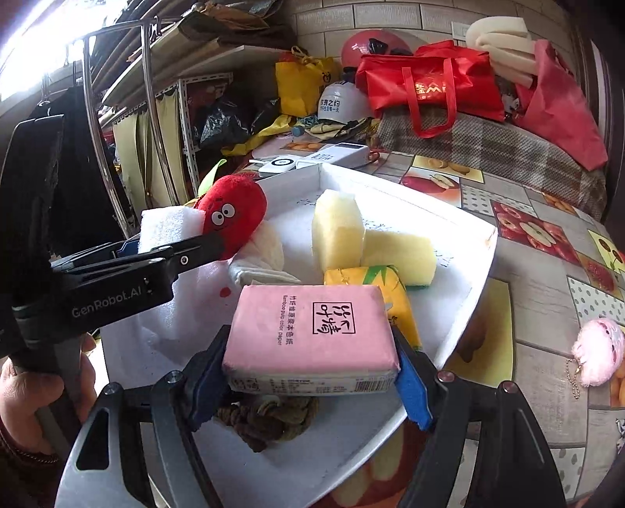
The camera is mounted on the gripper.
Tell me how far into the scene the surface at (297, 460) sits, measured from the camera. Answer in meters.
approximately 0.095 meters

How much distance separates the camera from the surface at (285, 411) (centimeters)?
approximately 9.7 centimeters

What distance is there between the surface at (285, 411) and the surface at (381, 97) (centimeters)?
approximately 68.8 centimeters

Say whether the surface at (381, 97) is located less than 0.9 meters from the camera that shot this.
yes

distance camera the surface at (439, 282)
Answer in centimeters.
approximately 18.6 centimeters

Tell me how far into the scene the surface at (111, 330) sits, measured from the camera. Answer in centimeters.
approximately 15.6 centimeters

